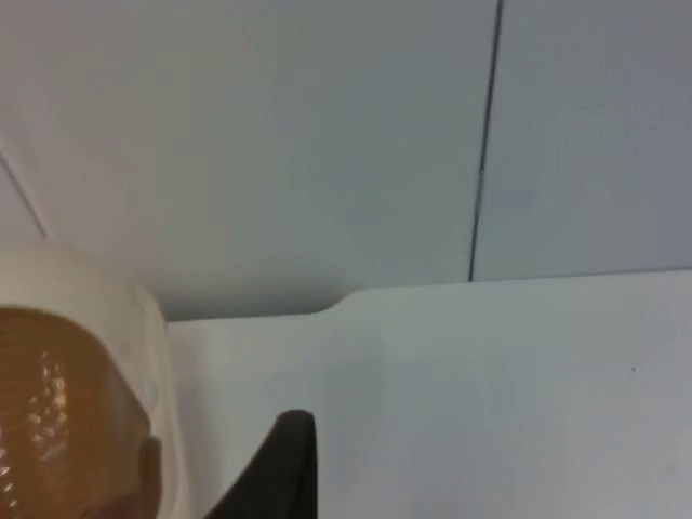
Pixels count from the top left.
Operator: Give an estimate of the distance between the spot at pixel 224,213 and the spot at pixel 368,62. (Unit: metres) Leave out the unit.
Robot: 0.196
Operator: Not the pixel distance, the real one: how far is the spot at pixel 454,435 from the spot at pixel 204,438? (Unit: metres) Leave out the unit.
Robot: 0.213
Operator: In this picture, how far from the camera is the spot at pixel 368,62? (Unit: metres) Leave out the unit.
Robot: 0.477
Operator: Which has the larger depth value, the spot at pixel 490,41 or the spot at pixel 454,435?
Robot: spot at pixel 454,435
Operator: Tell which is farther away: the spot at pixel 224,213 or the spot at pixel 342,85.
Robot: spot at pixel 224,213
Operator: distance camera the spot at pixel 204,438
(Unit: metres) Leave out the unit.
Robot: 0.571
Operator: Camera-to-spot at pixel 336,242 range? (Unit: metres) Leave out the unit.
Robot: 0.621
